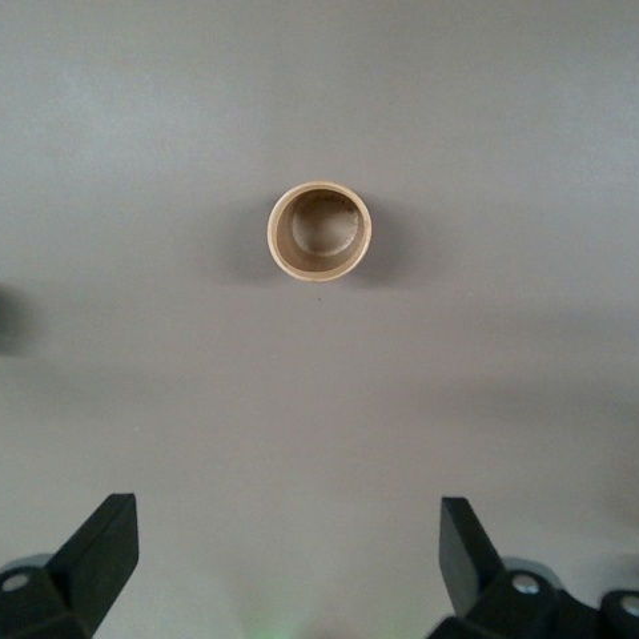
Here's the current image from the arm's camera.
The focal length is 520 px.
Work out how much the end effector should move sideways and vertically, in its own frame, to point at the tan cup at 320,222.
0.6 centimetres to the right, then 11.7 centimetres up

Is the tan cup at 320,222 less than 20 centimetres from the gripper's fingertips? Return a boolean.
False

